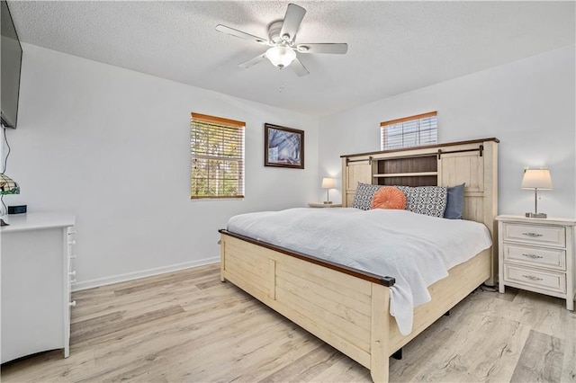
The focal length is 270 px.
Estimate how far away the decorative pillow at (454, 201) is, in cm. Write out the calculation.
Edges: (456, 185), (452, 219)
Actual span ≈ 38.1 cm
Span in the image = √((456 − 452)² + (219 − 185)²) = 34 px
Distance = focal length × actual span ÷ span in the image = 270 × 38.1 ÷ 34 = 302.6 cm
